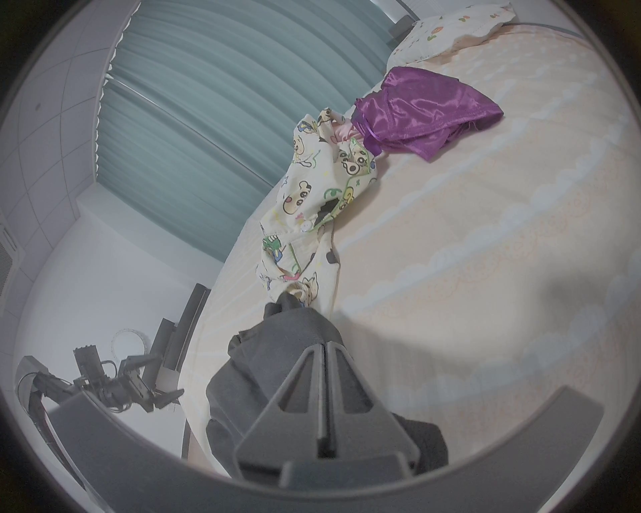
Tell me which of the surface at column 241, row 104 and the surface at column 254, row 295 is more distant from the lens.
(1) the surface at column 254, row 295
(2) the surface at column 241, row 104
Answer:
(2) the surface at column 241, row 104
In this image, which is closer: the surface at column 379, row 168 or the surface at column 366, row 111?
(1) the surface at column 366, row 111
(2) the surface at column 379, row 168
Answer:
(1) the surface at column 366, row 111
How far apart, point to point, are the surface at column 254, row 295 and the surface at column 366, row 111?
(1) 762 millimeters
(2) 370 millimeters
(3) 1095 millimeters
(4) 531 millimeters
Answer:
(2) 370 millimeters
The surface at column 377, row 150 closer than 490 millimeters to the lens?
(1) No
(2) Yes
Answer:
(2) Yes
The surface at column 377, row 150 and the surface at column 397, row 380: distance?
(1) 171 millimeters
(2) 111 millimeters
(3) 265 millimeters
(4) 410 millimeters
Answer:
(3) 265 millimeters
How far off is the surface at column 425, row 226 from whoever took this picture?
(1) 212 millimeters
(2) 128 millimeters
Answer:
(2) 128 millimeters
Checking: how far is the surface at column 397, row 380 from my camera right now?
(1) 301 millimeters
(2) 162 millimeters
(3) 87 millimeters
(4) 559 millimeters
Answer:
(3) 87 millimeters
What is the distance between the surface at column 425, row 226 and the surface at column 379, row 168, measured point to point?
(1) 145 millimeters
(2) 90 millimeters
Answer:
(1) 145 millimeters
